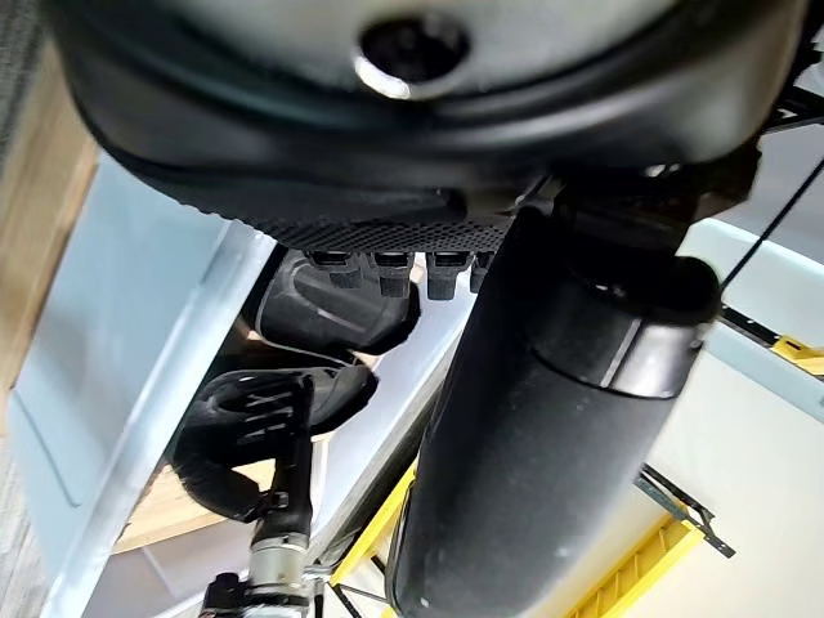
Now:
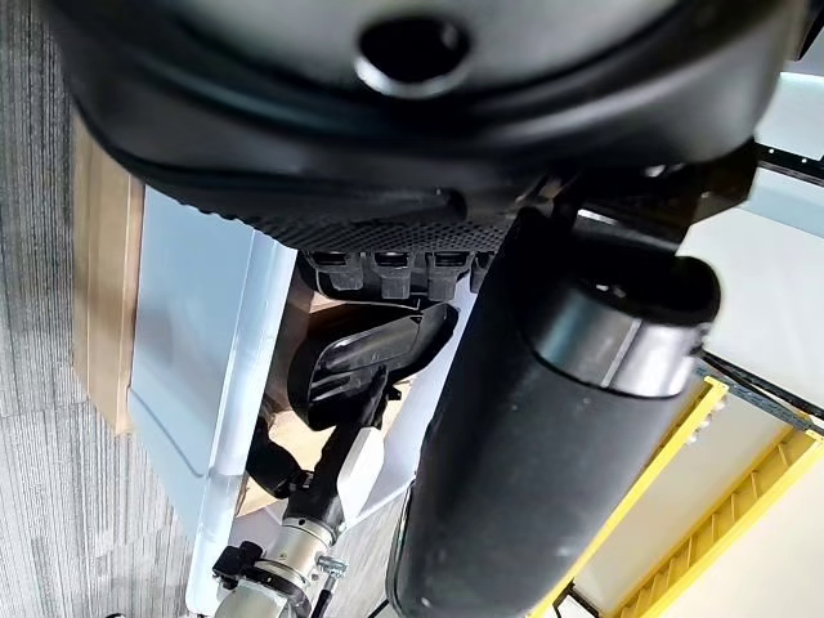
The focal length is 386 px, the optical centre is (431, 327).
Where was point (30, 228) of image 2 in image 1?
out of view
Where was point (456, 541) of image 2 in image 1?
on the gripper
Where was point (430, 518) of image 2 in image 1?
on the gripper
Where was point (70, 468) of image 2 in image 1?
out of view
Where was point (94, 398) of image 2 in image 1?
out of view
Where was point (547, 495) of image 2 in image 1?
on the gripper
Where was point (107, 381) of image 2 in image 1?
out of view
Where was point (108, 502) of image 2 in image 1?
out of view
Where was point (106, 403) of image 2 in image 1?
out of view
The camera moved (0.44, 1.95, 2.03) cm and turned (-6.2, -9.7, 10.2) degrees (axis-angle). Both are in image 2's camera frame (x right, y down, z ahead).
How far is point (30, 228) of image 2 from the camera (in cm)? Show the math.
Match in image 1: out of view, so can't triangulate
Depth by eye ≈ 48.5 cm
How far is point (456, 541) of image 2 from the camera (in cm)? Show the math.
Match in image 1: it moves with the camera, so can't triangulate
Depth by eye ≈ 7.9 cm
